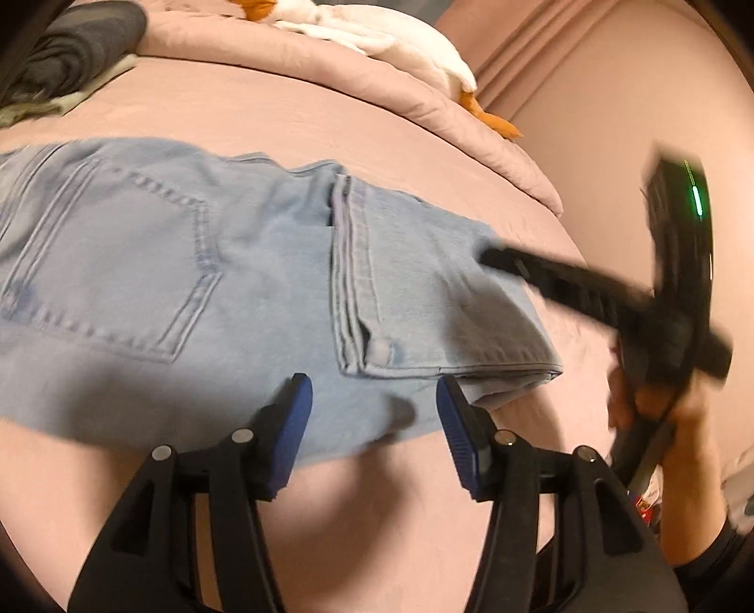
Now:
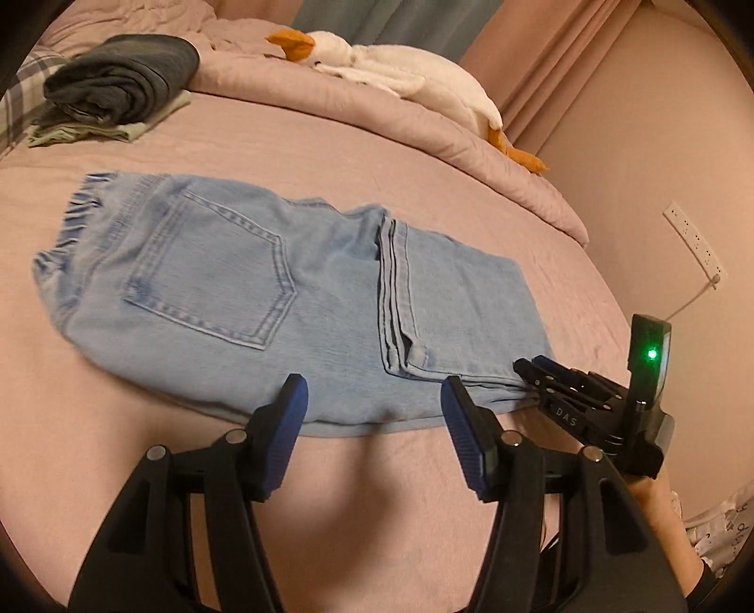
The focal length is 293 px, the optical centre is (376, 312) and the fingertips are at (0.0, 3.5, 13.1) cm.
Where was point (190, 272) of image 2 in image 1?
[83, 262]
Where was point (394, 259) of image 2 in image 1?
[350, 223]
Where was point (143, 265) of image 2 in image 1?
[26, 261]
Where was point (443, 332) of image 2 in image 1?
[414, 312]
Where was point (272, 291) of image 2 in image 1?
[189, 275]
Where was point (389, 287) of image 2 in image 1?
[343, 259]
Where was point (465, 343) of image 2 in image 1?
[441, 326]
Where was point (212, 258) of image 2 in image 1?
[114, 239]
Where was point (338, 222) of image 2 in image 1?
[280, 180]
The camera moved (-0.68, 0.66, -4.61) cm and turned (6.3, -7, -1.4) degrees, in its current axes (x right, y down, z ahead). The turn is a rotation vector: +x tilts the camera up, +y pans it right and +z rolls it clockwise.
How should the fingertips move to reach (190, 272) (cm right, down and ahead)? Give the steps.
Same point in image 1: (83, 262)
Lens distortion: too large to triangulate
Estimated depth ≈ 12.7 cm
Right of the camera ≈ -9.6 cm
Down from the camera ≈ -2.0 cm
From the fingertips = (right, down, depth) − fingertips = (-9.6, -2.0, 12.7) − (0.0, 3.5, 13.1) = (-9.6, -5.5, -0.4) cm
If I closed now, would that point be between the fingertips? no
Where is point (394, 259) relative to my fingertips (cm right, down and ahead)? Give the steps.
Same point in image 1: (350, 223)
Lens distortion: small
Corrected for the turn = (350, 223) rotated by (-6.3, 7, 1.4) degrees = (388, 257)
Disparity in x = 388 − 394 = -6 px, too small to triangulate
Estimated depth ≈ 22.8 cm
Right of the camera = (x − centre x) × depth / focal length = (394 − 376) × 22.8 / 293 = 1.4 cm
Down from the camera = (y − centre y) × depth / focal length = (259 − 312) × 22.8 / 293 = -4.1 cm
From the fingertips = (right, down, depth) − fingertips = (1.4, -4.1, 22.8) − (0.0, 3.5, 13.1) = (1.4, -7.6, 9.7) cm
If I closed now, would that point be between the fingertips? no
